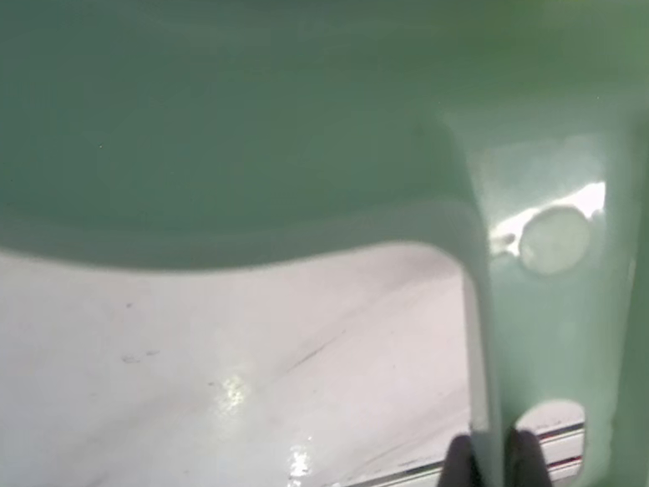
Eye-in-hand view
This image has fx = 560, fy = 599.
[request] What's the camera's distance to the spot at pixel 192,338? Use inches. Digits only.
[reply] 5.3
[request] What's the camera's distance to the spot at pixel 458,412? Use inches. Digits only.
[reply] 6.8
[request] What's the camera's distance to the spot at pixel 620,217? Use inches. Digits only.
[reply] 2.6
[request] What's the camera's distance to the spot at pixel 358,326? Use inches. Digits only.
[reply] 5.3
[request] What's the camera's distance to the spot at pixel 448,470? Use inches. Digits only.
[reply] 3.5
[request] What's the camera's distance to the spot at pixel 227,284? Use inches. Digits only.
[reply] 4.8
